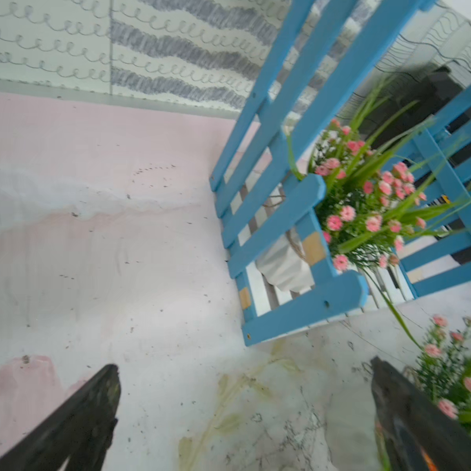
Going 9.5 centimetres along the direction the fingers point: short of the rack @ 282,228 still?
yes
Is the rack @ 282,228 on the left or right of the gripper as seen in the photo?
The rack @ 282,228 lies to the gripper's right.
